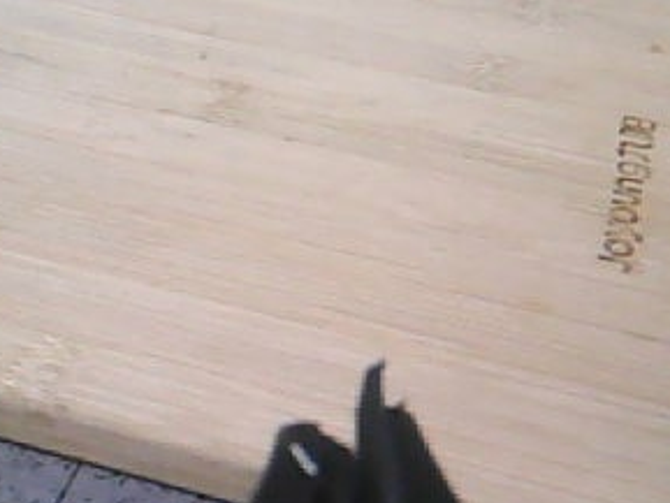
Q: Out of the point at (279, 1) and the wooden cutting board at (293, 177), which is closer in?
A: wooden cutting board at (293, 177)
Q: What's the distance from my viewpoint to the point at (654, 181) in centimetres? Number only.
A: 31.8
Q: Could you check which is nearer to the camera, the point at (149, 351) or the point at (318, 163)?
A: point at (149, 351)
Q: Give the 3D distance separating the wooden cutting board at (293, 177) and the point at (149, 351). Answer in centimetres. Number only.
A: 7.3
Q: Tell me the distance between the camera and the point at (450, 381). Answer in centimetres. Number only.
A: 26.1
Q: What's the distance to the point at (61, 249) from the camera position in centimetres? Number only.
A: 28.7
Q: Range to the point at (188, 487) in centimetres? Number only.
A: 25.3
